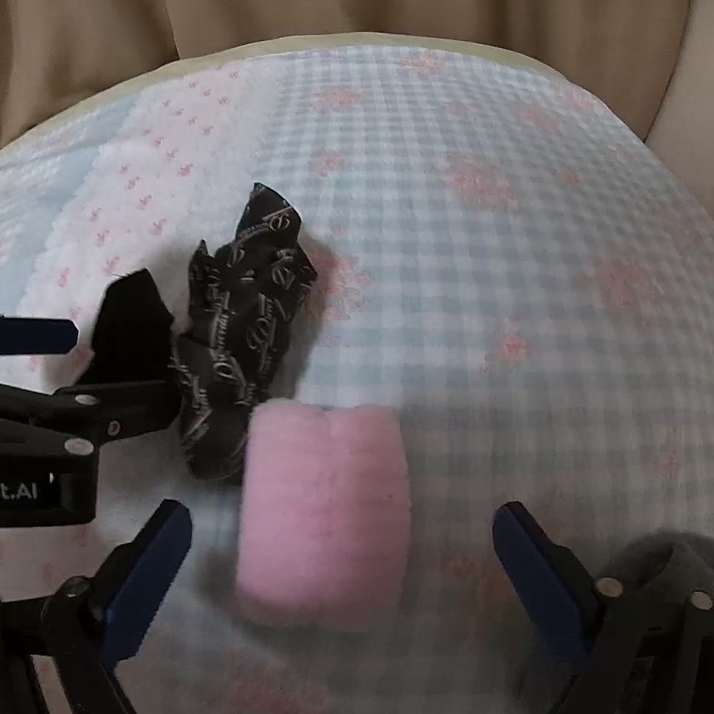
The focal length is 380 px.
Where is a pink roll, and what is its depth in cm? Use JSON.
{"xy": [326, 493], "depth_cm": 10.5}
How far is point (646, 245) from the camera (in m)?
0.170
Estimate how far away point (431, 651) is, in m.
0.117
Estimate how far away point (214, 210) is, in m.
0.204
